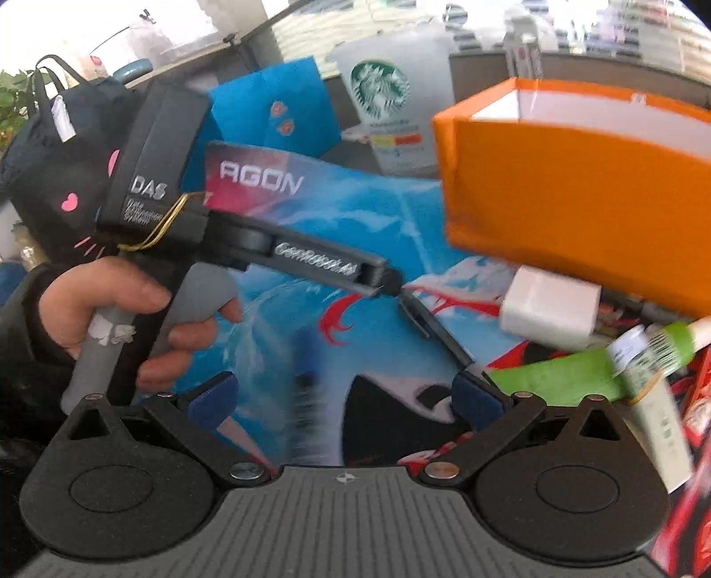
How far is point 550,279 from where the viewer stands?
0.162 m

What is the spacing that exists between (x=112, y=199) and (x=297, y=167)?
35.6 centimetres

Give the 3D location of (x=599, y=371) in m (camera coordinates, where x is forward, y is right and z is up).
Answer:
(0.122, 0.124, -0.036)

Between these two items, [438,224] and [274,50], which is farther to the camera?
[274,50]

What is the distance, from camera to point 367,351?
199 millimetres

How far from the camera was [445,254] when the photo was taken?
24.5cm

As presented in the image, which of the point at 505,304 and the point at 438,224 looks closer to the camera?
the point at 505,304

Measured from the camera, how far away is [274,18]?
61.4cm

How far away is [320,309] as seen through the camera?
242 mm

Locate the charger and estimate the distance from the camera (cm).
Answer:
(548,306), 15.0 cm

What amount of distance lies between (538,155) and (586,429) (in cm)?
14.4

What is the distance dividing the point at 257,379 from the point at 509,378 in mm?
151

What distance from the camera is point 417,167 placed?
0.373 meters

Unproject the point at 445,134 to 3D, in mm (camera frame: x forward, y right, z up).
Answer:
(185, 65, 101)

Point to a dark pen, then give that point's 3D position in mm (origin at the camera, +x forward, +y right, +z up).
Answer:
[434, 331], at (189, 54, -21)

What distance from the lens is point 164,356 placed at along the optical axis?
15.8cm

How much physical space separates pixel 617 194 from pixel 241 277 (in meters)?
0.310

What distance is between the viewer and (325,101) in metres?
0.554

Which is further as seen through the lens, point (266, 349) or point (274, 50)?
point (274, 50)
